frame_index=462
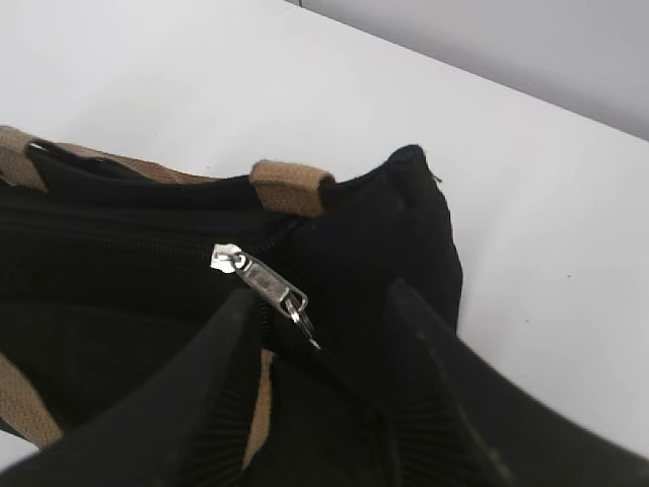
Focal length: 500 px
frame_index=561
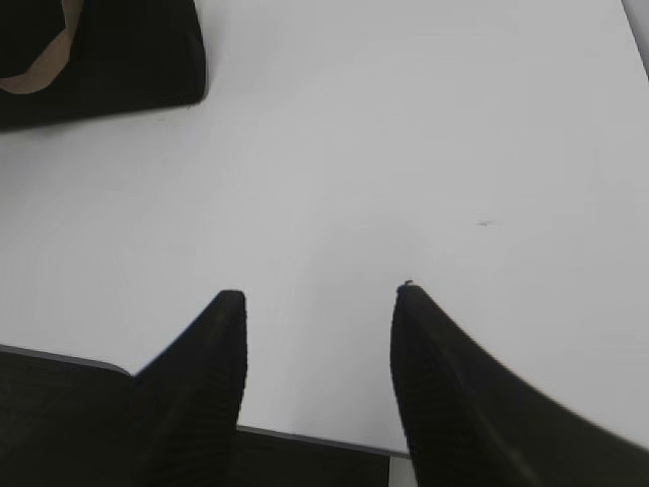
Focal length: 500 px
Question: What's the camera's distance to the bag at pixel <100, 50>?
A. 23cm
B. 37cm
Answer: B

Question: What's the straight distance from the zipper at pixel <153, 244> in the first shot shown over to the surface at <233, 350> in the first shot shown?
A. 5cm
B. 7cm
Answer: B

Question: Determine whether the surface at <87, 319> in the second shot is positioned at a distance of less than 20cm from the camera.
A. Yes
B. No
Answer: B

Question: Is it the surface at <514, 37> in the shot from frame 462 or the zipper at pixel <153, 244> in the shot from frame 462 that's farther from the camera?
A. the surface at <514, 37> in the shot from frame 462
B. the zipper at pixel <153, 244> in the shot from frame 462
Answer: A

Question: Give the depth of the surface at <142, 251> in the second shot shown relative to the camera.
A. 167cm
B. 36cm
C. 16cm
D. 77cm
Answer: B

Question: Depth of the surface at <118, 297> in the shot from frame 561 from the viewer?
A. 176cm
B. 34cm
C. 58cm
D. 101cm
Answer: B

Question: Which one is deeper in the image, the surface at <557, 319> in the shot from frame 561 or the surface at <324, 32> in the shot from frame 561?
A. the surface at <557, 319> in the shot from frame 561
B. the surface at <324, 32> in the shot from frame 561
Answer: B

